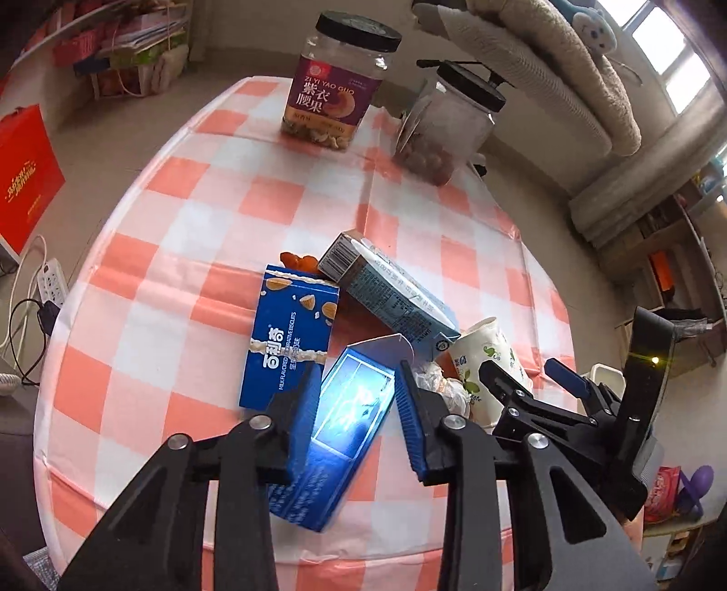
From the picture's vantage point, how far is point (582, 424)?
0.118 m

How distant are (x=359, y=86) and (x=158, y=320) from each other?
0.975 feet

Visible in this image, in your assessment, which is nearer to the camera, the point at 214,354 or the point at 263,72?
the point at 214,354

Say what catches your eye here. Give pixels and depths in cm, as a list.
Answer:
- blue box (350,409): 14.6 cm

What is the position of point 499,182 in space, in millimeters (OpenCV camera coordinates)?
(610, -510, 1016)

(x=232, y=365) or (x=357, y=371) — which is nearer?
(x=357, y=371)

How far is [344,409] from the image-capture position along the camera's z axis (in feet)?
0.477

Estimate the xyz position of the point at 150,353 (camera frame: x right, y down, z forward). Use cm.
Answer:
(-15.9, 4.0, 16.9)

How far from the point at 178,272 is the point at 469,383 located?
26.2 cm

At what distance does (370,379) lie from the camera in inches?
6.34

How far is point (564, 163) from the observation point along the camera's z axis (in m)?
1.055

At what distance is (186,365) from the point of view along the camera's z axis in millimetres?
177

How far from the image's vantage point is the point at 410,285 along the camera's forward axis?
0.207 metres

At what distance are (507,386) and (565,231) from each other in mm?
1425

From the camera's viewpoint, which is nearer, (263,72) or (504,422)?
(504,422)

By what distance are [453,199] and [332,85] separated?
22.4cm

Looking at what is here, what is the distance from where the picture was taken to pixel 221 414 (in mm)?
174

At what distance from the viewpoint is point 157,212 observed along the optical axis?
211 millimetres
